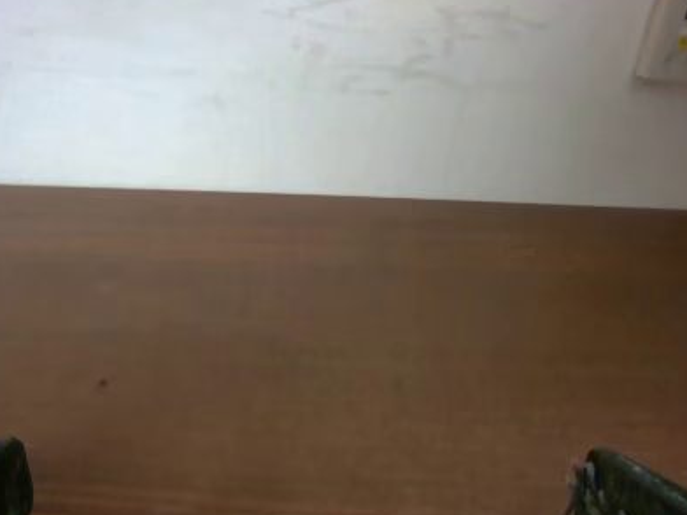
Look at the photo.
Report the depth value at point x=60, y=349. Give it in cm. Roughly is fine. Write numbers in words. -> thirty-seven centimetres
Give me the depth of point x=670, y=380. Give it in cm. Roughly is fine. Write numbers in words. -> thirty-nine centimetres
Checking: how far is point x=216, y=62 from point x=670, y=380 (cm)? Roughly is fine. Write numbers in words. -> forty-seven centimetres
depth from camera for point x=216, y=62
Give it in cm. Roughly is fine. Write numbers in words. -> fifty-five centimetres
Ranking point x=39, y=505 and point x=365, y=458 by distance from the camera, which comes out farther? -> point x=365, y=458
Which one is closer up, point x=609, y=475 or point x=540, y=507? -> point x=609, y=475
